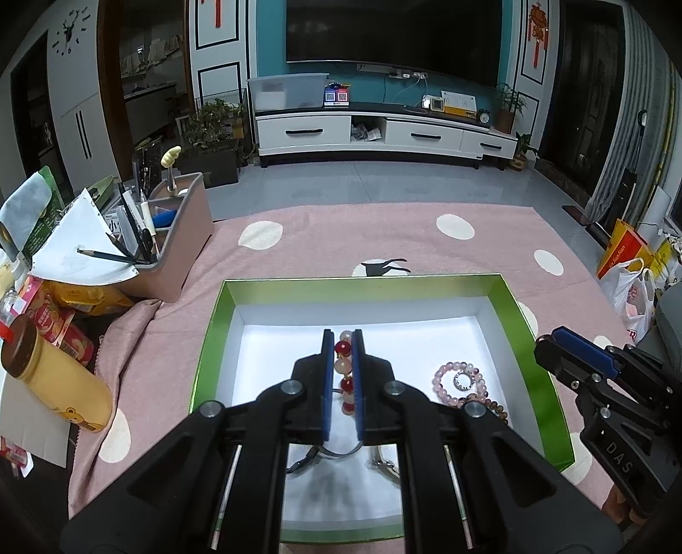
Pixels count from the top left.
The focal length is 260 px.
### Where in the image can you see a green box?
(524,324)

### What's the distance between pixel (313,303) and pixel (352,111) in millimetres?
Just about 1589mm.

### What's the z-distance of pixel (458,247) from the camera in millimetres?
Around 386mm.

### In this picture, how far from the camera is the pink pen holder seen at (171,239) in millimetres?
Close to 274mm.

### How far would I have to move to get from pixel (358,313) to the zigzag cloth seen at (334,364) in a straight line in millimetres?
No zigzag cloth in view, so I can't say.

